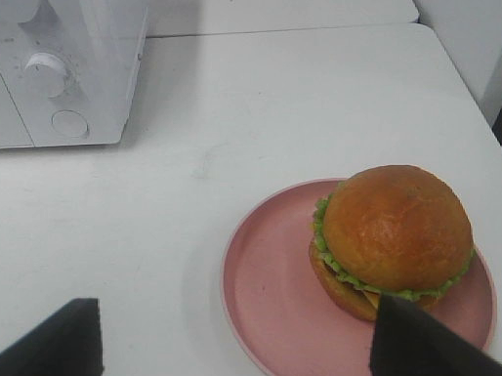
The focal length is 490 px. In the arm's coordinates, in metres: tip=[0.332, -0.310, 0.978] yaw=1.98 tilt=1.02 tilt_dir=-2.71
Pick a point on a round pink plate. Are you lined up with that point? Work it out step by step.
Round pink plate: at (279, 295)
Going straight down, the gripper lands: below the picture
Error right in the picture ≈ 0.032 m
Error up in the picture ≈ 0.141 m
Picture right, in the arm's axes = (cos(yaw), sin(yaw)) = (cos(1.98), sin(1.98)) = (-0.398, 0.917)
Picture up, in the arm's axes = (-sin(yaw), cos(yaw)) = (-0.917, -0.398)
Move = error right * picture right + error up * picture up = 0.032 * (-0.398, 0.917) + 0.141 * (-0.917, -0.398) = (-0.142, -0.027) m
New position = tip + move = (0.332, -0.310) + (-0.142, -0.027) = (0.190, -0.337) m
Distance to move = sqrt((-0.142)^2 + (-0.027)^2) = 0.145 m
Lined up (within 0.02 m)? 0.145 >= 0.02, so no
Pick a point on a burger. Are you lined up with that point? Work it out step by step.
Burger: at (394, 240)
Going straight down, the gripper lands: below the picture
Error right in the picture ≈ 0.101 m
Error up in the picture ≈ 0.128 m
Picture right, in the arm's axes = (cos(yaw), sin(yaw)) = (cos(1.98), sin(1.98)) = (-0.398, 0.917)
Picture up, in the arm's axes = (-sin(yaw), cos(yaw)) = (-0.917, -0.398)
Move = error right * picture right + error up * picture up = 0.101 * (-0.398, 0.917) + 0.128 * (-0.917, -0.398) = (-0.158, 0.042) m
New position = tip + move = (0.332, -0.310) + (-0.158, 0.042) = (0.174, -0.268) m
Distance to move = sqrt((-0.158)^2 + 0.042^2) = 0.163 m
Lined up (within 0.02 m)? 0.163 >= 0.02, so no
